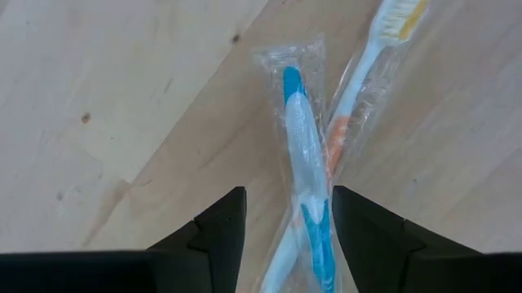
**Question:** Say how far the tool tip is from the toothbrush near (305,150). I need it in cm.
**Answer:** The toothbrush near (305,150) is located 2 cm from the end effector's fingertips.

